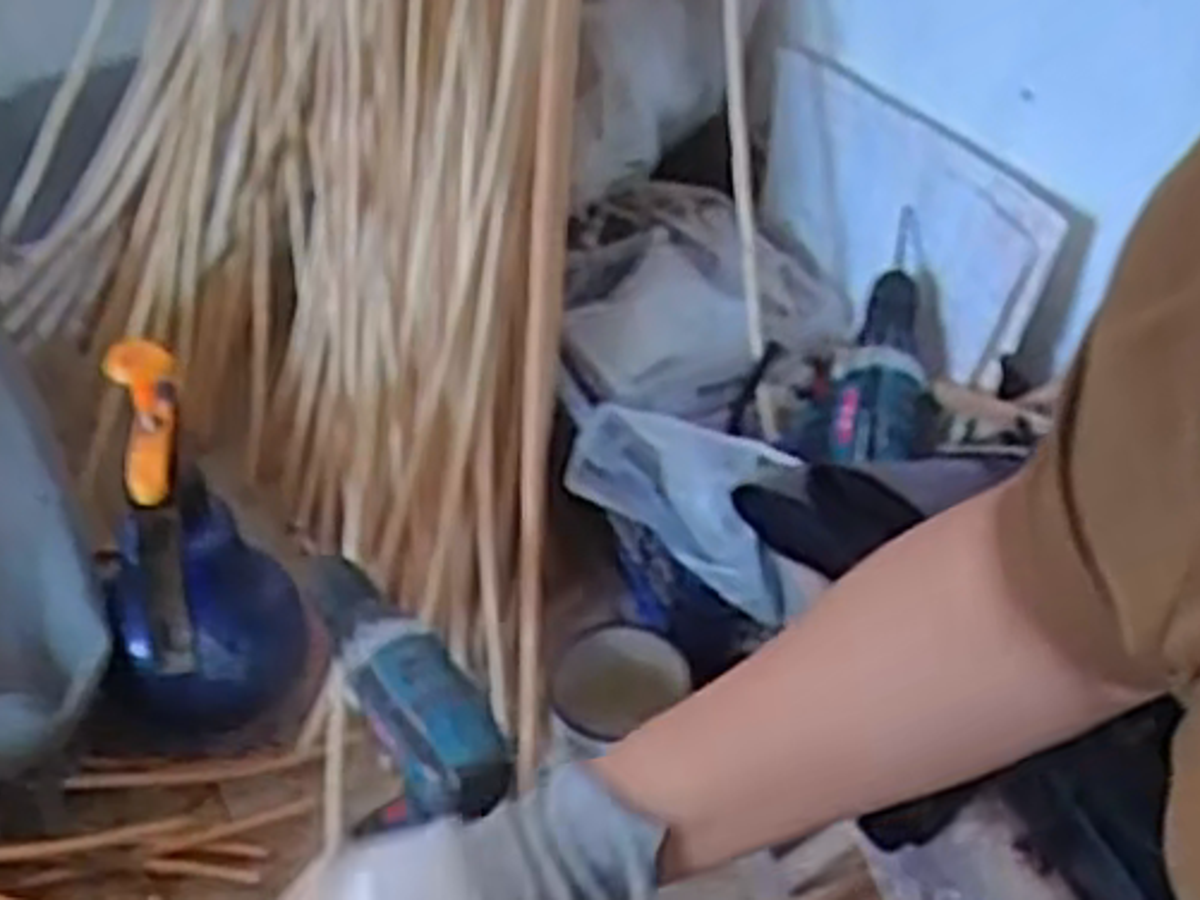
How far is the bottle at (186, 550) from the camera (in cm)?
94.1
